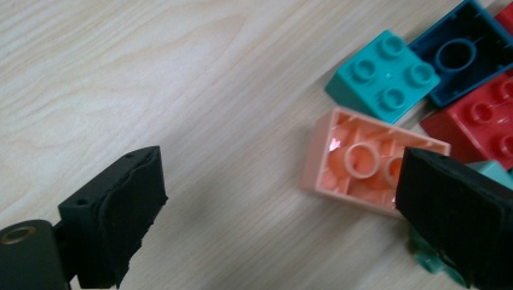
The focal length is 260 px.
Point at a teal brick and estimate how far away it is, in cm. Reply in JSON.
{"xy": [381, 81], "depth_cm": 10.8}
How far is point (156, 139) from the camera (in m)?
0.121
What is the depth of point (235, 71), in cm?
12.8
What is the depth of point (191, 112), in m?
0.123
